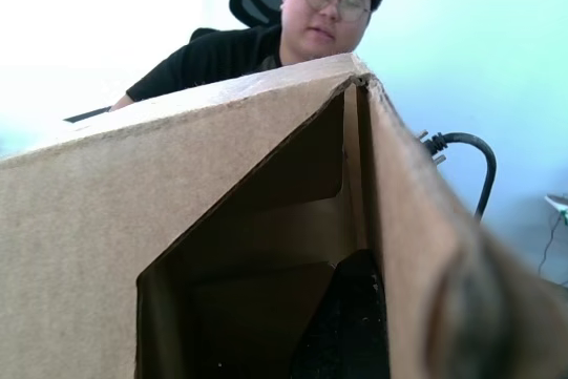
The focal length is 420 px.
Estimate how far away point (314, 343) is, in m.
0.064
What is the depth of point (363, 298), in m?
0.071
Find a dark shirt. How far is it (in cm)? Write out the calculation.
Pixel: (232, 54)
Edges: (147, 73), (280, 41)
Size in the image = sqrt((280 - 147)^2 + (73 - 41)^2) = 137 px
Actual size: about 31.1 cm
Distance from the camera = focal length * actual size / size in the image = 420 * 31.1 / 137 = 95.3 cm
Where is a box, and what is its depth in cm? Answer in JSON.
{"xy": [175, 237], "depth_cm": 5.5}
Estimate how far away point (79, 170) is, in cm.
5.7
